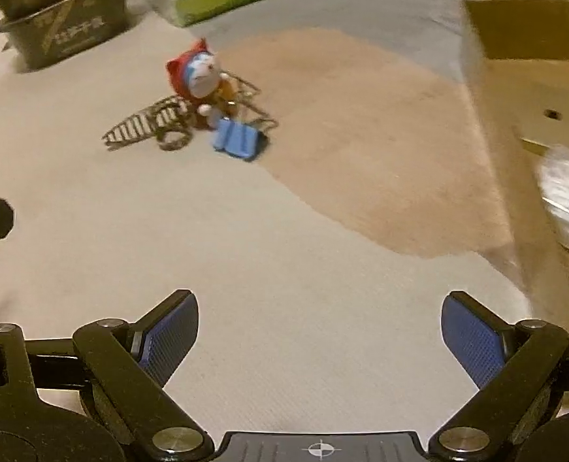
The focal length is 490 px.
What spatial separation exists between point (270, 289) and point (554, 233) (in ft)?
0.532

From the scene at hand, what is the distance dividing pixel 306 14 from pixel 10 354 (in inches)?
22.22

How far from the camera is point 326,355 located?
0.251m

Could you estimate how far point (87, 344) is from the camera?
0.281 ft

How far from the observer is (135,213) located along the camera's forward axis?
358 millimetres

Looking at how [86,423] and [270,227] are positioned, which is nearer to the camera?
[86,423]

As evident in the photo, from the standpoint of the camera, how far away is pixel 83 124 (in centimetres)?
47.0

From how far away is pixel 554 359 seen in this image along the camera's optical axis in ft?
0.248

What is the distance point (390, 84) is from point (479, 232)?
0.189 metres

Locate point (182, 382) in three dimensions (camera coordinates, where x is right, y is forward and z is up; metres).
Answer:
(-0.056, 0.255, -0.083)

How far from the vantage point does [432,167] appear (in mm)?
334

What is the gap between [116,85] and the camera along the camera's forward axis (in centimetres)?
51.8

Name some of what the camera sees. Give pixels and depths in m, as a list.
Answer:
- cardboard box (530, 41): 0.389 m

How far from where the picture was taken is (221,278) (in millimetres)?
301

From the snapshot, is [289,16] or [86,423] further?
[289,16]

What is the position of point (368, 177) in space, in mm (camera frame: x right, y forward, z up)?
(59, 339, 37)

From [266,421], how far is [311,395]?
2.6 cm

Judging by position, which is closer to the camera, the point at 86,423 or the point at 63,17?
the point at 86,423
